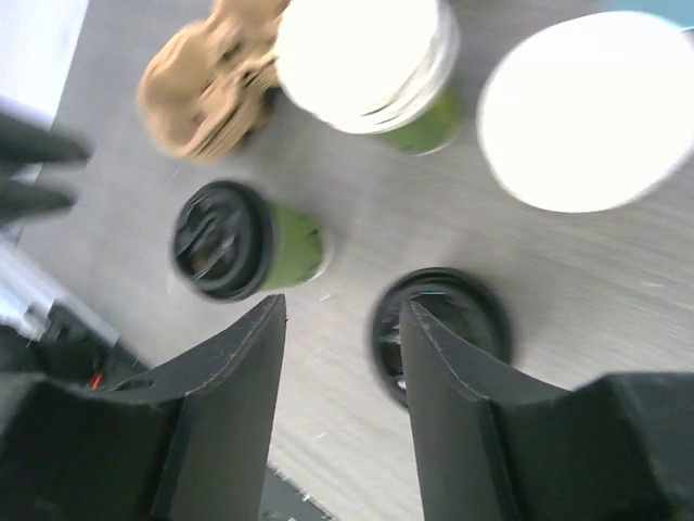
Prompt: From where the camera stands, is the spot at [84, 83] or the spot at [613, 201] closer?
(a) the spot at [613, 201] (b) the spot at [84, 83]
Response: (a)

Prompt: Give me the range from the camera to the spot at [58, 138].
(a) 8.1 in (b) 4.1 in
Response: (a)

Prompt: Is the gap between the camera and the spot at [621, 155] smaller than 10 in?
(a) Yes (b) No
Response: (a)

